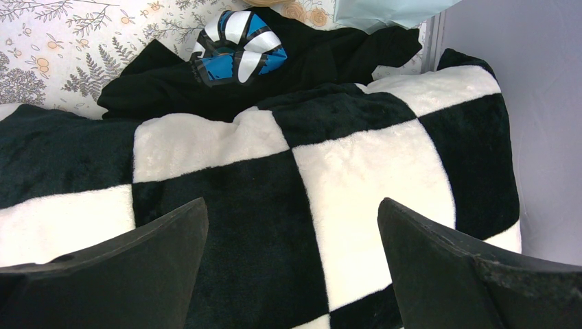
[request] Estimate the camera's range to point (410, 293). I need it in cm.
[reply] Looks like 10.8 cm.
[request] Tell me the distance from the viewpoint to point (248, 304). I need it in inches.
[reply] Somewhere near 9.8 in.
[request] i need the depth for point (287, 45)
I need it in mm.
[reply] 408 mm, roughly.
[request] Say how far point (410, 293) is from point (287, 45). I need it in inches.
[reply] Roughly 14.6 in in a straight line.
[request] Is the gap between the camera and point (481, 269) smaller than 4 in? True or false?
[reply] True.
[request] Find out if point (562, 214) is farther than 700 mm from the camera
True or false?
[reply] False.
